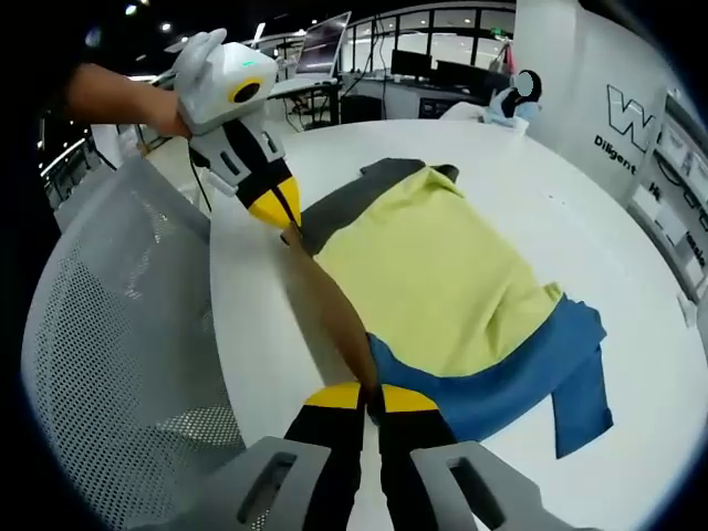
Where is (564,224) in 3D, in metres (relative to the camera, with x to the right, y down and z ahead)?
(0.352, -0.094, 0.298)

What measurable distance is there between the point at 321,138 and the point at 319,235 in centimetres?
36.5

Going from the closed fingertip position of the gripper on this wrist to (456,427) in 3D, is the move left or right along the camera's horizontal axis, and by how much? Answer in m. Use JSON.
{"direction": "right", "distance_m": 0.045}

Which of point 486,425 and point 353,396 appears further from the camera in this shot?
point 486,425

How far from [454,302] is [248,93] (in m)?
0.230

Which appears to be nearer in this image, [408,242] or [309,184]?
[408,242]

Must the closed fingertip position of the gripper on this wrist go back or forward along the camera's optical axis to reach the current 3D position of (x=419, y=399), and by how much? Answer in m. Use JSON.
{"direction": "back", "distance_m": 0.040}

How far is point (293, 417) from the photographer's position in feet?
0.450

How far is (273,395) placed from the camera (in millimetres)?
146

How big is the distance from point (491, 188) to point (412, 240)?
235mm

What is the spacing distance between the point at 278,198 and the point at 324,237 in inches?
2.31

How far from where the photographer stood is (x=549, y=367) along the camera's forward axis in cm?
13.4

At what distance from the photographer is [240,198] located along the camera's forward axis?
0.174m

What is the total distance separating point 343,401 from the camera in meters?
0.086

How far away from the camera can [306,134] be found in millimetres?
487

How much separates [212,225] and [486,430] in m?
0.372

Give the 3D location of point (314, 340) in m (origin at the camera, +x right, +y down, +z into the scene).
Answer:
(-0.041, 0.050, 0.177)

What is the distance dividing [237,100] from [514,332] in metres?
0.280

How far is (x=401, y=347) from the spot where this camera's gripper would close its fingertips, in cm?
3.7

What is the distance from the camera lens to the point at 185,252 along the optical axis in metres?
0.216

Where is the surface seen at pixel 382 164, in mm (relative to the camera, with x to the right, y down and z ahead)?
(24, -171, 328)

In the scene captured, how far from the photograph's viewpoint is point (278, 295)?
20.1 cm

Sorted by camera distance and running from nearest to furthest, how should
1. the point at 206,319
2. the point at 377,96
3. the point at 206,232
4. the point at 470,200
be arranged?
the point at 206,319 < the point at 206,232 < the point at 470,200 < the point at 377,96

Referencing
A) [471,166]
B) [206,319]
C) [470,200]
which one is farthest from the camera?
[471,166]

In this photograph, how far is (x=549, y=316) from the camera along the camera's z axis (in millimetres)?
160

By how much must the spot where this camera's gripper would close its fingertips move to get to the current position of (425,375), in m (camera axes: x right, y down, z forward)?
(0.029, 0.013, 0.021)

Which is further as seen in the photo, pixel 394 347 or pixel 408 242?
pixel 408 242
